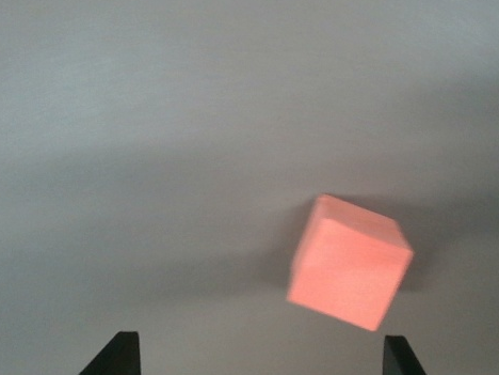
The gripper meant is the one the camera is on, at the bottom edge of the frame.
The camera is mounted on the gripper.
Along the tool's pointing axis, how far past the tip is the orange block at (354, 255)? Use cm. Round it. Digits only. 9
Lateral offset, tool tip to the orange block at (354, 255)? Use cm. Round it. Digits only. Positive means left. -5
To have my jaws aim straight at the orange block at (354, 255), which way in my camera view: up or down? up
